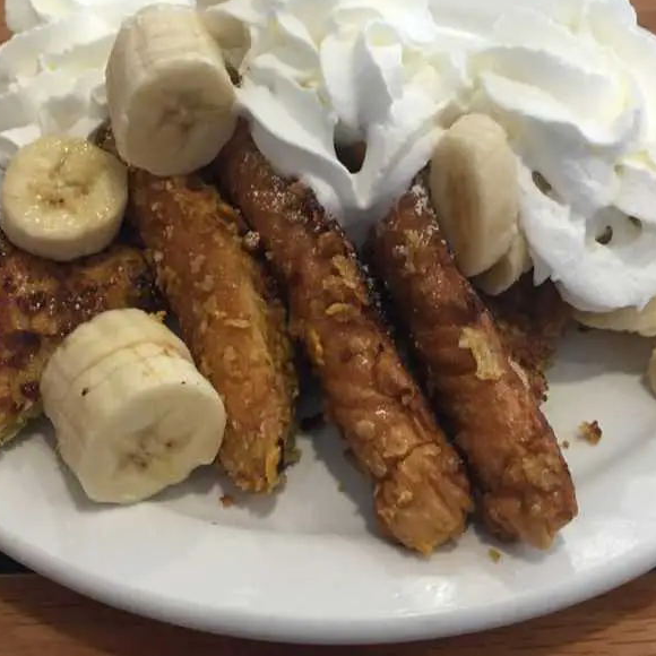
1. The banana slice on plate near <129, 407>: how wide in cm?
4.0 centimeters, roughly.
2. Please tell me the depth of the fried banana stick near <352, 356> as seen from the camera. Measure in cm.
Its depth is about 42.7 centimeters.
